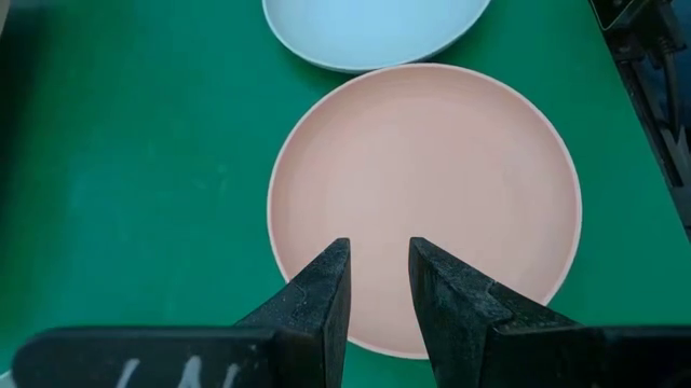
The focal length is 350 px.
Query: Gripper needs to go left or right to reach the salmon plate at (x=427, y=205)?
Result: Right
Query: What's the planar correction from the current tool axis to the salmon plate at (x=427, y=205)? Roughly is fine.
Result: 4 centimetres to the right / 3 centimetres down
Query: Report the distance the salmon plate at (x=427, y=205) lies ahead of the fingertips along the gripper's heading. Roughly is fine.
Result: 13 centimetres
